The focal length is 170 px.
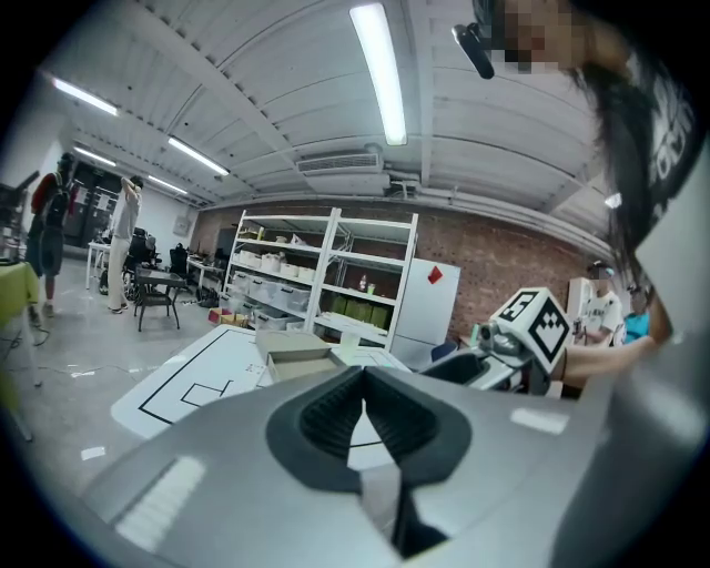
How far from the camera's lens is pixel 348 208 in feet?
9.038

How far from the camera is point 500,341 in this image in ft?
0.529

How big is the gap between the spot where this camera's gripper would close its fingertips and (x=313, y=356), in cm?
53.5

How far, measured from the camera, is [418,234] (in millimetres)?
2367

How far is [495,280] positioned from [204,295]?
515.1cm

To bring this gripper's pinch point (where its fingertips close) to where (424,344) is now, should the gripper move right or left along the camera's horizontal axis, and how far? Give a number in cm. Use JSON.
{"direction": "right", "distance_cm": 68.8}

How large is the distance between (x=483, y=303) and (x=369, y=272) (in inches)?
66.66

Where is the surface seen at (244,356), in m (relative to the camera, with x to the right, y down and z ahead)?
(-0.364, 0.236, 0.452)

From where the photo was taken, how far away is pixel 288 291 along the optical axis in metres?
1.977

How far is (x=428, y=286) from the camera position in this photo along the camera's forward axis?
167.8 cm

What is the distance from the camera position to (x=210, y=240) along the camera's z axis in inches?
157.67

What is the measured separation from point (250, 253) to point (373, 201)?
2199mm

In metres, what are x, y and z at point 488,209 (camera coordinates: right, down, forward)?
(1.786, -1.017, 1.849)

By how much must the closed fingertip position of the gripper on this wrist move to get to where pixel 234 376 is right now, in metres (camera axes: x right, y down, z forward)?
(-0.326, 0.188, 0.232)

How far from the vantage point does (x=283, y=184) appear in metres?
3.222

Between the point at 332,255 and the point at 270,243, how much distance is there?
3.519ft

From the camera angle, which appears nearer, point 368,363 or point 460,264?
point 368,363

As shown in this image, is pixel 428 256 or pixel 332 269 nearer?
pixel 428 256

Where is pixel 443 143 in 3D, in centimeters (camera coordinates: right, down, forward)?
(100.3, -165.3, 151.6)

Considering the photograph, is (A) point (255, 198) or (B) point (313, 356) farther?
(A) point (255, 198)

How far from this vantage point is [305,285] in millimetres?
2369

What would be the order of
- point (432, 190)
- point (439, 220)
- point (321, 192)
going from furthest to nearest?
1. point (321, 192)
2. point (439, 220)
3. point (432, 190)

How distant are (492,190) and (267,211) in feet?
14.087

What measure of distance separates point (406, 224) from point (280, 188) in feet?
10.613

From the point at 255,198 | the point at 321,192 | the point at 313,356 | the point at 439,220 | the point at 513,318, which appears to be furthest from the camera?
the point at 255,198

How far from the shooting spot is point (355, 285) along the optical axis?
2.534 m

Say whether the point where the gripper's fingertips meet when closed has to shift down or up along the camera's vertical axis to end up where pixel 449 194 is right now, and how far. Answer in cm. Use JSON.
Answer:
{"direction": "up", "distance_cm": 122.3}
